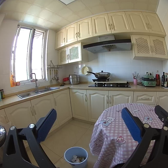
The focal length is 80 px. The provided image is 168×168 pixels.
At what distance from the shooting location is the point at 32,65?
1593 mm

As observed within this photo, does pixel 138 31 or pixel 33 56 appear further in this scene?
pixel 33 56

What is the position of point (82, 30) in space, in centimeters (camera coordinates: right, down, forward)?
(-4.7, -118.0, 148.8)

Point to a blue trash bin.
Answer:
(76, 157)

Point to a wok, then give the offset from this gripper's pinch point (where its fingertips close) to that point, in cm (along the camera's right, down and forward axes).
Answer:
(102, 75), offset (34.8, -20.0, 136.8)

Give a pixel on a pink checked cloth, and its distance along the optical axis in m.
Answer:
[124, 129], 0.367 m

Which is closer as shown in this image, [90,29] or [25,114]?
[25,114]

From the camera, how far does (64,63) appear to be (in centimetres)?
201.5

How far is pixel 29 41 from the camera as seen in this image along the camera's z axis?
1349 millimetres

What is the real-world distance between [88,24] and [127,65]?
1.243 m

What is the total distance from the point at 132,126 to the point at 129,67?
1.759 metres

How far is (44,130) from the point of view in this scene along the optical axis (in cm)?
8.1

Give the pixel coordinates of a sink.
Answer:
[38,92]

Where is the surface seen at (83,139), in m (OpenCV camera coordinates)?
(-0.028, 0.918, 1.090)

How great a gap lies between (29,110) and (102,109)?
119.8 centimetres

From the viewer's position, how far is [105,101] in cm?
130.0

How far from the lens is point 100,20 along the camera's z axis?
4.084 feet

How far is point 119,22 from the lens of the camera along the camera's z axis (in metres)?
1.074

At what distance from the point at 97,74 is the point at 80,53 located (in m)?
0.662

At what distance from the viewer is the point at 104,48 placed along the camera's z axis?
4.838 ft

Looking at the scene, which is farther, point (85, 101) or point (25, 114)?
point (85, 101)
